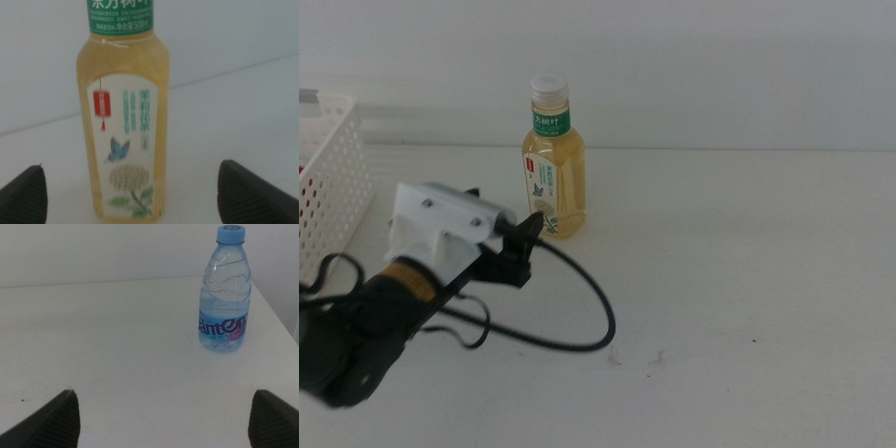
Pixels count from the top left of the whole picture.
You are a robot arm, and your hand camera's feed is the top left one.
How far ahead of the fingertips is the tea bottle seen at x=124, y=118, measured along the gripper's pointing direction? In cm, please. 6.4cm
